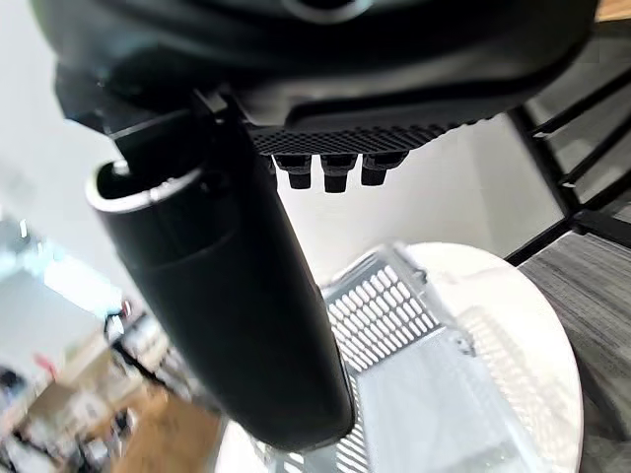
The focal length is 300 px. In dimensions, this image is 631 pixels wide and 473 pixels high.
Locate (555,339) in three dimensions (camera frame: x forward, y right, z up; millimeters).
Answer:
(397, 322, -128)

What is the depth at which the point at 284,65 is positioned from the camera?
0.045 meters

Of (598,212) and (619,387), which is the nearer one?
(619,387)

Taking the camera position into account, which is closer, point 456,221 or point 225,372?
point 225,372

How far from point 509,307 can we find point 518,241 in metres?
0.569

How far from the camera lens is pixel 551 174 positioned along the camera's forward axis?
81.8 centimetres

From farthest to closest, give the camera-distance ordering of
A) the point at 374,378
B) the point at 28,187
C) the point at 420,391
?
the point at 28,187 > the point at 374,378 > the point at 420,391

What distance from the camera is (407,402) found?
479 millimetres

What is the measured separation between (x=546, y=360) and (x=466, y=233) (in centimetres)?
58.0

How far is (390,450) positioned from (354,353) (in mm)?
160

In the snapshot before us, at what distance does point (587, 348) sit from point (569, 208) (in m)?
0.405

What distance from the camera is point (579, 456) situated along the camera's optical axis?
0.299 metres

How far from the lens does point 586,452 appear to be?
560 millimetres

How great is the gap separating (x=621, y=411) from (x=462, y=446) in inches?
17.89

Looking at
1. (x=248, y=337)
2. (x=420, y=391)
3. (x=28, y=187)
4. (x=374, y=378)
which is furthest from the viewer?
(x=28, y=187)

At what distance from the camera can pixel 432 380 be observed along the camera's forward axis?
1.565ft

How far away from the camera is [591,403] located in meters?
0.609

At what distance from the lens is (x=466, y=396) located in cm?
42.3

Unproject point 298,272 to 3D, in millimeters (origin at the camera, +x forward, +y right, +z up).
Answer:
(63, -4, -6)

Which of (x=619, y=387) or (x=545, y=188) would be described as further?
(x=545, y=188)

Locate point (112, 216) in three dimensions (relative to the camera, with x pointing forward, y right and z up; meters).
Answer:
(0.048, -0.032, 0.004)

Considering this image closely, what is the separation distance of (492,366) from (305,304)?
47.7cm

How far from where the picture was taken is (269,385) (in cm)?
6.3
